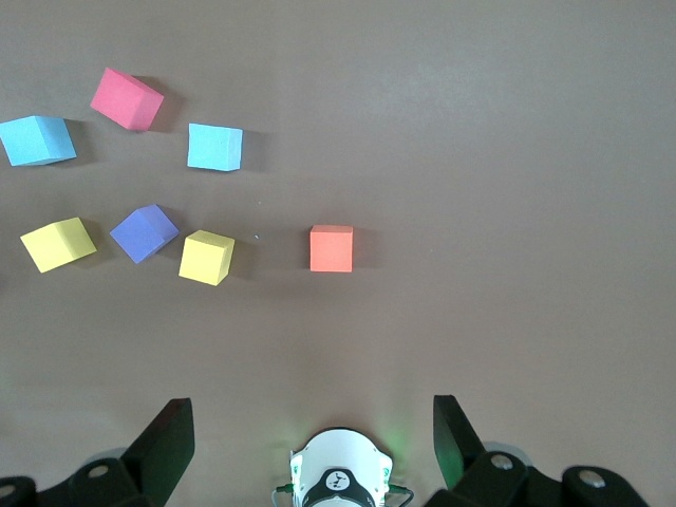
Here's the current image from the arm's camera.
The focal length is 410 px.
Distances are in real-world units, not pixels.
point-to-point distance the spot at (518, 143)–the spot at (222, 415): 27.0 in.
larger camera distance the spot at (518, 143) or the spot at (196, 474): The spot at (196, 474).
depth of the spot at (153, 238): 23.9 in.
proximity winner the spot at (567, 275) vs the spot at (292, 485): The spot at (567, 275).
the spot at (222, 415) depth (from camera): 29.6 in.
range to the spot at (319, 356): 28.0 in.
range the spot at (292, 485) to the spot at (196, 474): 7.5 in.
